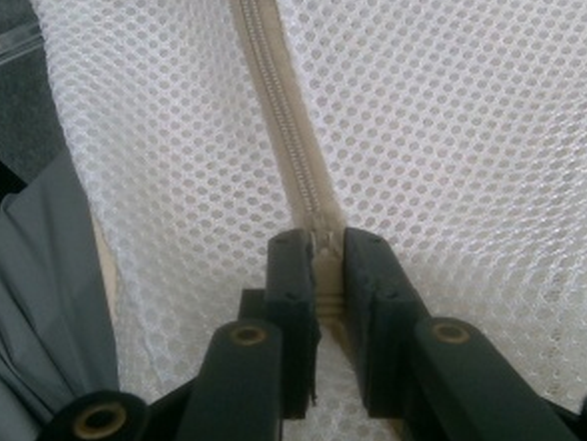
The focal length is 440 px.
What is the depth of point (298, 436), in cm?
8.7
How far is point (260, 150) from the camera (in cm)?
10.9
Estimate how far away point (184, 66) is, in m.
0.121
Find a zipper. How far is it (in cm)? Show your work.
Pixel: (308, 184)
Endpoints: (277, 164), (320, 152)
Span in pixels = sqrt((320 - 277)^2 + (164 - 152)^2) = 45 px
Actual span ≈ 1.1 cm
Depth = focal length * actual span / span in pixels = 440 * 1.1 / 45 = 10.8 cm
